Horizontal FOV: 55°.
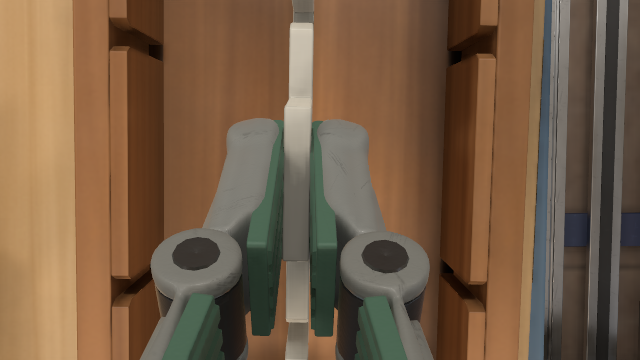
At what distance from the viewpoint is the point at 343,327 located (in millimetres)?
107

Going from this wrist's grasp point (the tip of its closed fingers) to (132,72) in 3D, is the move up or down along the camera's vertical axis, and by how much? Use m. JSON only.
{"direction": "up", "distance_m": 0.041}

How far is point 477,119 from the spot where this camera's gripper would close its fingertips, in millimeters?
93

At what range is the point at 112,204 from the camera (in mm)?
205

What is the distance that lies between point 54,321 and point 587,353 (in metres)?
1.040

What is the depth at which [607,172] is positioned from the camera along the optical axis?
3.493ft

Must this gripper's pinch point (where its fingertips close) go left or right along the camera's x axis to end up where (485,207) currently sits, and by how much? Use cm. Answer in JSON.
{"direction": "right", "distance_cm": 6.1}

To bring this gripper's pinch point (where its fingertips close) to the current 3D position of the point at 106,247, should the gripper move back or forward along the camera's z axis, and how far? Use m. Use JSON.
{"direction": "forward", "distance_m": 0.070}

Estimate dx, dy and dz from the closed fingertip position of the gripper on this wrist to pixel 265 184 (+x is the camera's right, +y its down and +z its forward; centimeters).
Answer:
(-0.5, -0.3, -1.7)

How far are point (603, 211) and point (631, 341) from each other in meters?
0.256

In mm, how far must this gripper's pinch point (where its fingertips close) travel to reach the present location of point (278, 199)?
17

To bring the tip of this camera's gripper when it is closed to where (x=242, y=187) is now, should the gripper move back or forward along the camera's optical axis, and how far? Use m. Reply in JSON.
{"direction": "back", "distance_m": 0.019}

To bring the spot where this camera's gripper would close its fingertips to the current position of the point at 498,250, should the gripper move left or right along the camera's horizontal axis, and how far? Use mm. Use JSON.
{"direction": "right", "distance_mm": 66}

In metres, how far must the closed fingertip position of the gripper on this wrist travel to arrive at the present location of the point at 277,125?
0.017

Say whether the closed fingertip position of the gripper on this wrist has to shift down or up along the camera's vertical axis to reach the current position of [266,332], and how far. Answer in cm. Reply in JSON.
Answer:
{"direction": "down", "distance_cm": 2.5}

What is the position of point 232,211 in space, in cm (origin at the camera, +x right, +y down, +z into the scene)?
(-1.6, 0.6, 11.2)

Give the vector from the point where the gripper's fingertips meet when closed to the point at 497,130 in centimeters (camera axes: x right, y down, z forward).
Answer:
(6.5, -2.1, 6.8)

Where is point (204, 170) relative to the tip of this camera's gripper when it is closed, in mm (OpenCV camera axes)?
(-43, -8, 118)

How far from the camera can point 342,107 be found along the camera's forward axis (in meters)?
0.253
